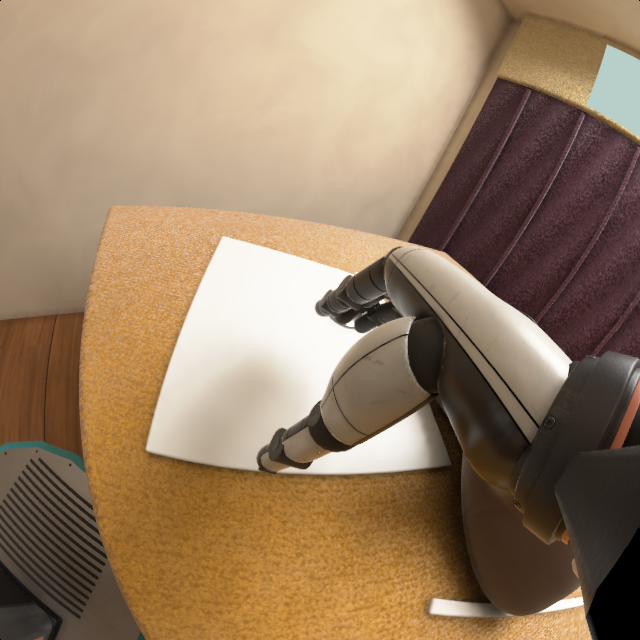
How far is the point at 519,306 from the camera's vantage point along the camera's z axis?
3.807 ft

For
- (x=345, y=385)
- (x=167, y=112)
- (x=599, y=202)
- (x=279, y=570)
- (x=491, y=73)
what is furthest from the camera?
(x=491, y=73)

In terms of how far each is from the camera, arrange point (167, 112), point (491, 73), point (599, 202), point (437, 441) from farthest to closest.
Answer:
point (491, 73)
point (599, 202)
point (167, 112)
point (437, 441)

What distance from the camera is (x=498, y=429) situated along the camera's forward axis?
0.208ft

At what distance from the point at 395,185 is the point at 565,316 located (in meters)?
1.222

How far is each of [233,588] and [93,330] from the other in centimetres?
30.5

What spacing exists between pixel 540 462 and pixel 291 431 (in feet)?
0.434

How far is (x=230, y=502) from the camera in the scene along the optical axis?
189 mm

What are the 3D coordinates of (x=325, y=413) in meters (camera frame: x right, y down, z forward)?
(0.003, 0.045, 0.126)

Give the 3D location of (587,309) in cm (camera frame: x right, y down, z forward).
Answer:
(128.4, -5.0, 85.6)

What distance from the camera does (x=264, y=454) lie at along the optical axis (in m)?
0.175

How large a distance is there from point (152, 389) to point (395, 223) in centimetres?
181.4

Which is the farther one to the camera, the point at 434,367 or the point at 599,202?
the point at 599,202

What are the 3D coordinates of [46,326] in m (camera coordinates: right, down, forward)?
(-1.303, 0.031, 0.829)

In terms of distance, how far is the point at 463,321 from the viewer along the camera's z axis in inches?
3.43

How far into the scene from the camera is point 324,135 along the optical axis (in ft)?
3.473

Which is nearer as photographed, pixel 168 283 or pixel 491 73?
pixel 168 283

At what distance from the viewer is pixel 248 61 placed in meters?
0.662

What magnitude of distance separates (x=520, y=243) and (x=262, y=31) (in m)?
1.522

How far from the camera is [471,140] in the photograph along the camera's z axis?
3.967ft

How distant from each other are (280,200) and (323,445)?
1.276 metres

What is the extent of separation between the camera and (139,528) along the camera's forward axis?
0.447ft

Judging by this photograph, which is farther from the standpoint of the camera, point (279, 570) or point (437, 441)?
point (437, 441)
